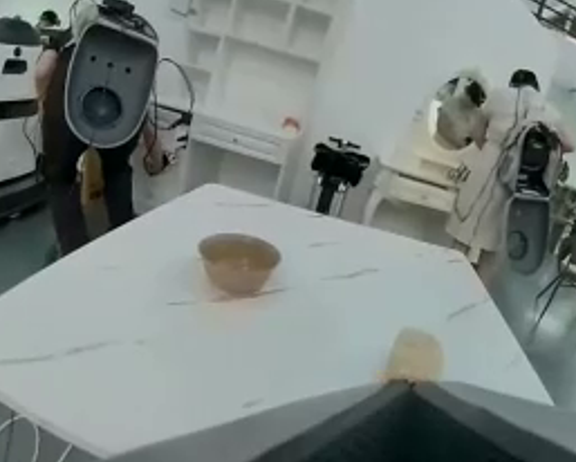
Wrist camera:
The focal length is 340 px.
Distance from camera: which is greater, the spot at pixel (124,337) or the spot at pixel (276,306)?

the spot at pixel (276,306)

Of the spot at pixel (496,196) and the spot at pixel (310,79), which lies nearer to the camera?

the spot at pixel (496,196)

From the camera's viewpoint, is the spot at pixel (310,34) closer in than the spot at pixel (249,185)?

yes

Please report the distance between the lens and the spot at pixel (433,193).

1.88 m

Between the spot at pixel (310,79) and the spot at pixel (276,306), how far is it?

2.18 m

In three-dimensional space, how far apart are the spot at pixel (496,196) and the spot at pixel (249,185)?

1.84 m

